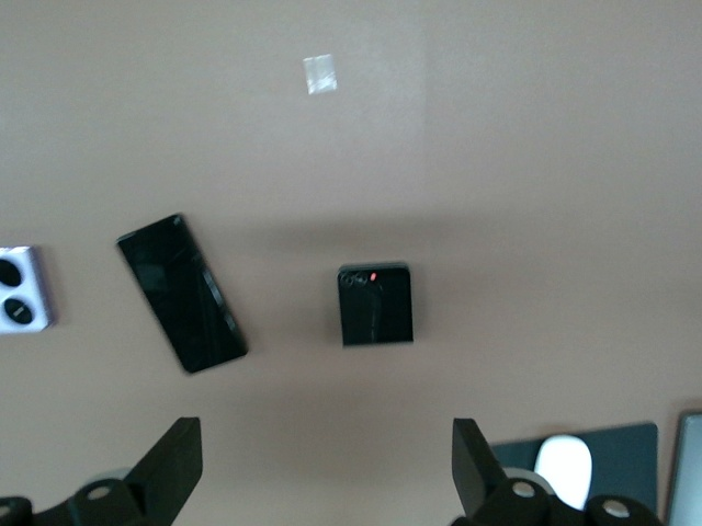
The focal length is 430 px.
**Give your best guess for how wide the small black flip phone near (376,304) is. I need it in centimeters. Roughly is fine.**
About 7cm

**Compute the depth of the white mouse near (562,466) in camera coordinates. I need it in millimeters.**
About 465mm

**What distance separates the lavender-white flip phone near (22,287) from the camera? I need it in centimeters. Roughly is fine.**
About 41cm

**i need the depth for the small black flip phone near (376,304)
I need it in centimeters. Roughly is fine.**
About 42cm

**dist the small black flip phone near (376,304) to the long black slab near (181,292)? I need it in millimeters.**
About 193mm

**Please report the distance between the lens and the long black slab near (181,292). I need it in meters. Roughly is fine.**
About 0.42m

